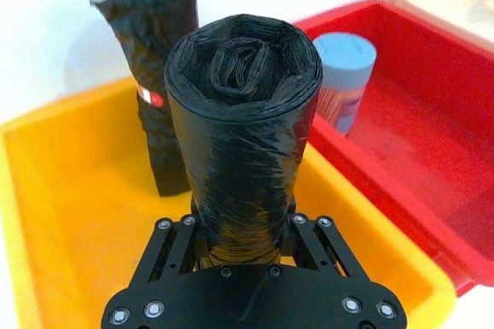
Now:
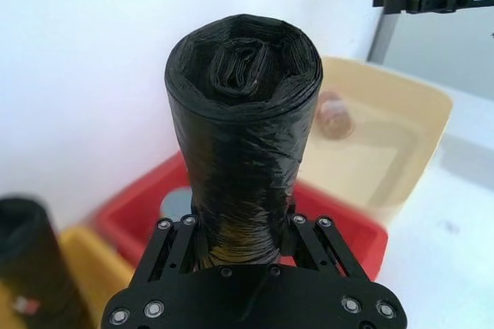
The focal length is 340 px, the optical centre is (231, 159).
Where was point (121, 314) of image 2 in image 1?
on the gripper
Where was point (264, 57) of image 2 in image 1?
moved
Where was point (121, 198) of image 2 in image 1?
hidden
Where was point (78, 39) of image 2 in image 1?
out of view
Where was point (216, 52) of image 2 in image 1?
moved
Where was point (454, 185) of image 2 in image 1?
out of view
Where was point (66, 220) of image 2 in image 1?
hidden
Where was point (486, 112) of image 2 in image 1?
out of view
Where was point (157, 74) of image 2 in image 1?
out of view
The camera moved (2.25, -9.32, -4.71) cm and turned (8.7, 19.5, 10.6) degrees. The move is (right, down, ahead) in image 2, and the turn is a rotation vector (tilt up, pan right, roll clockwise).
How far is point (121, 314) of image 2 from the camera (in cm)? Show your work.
Same point in image 1: it moves with the camera, so can't triangulate
Depth: about 10.0 cm
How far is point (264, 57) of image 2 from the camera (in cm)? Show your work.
Same point in image 1: it moved, so can't triangulate
Depth: about 10.7 cm
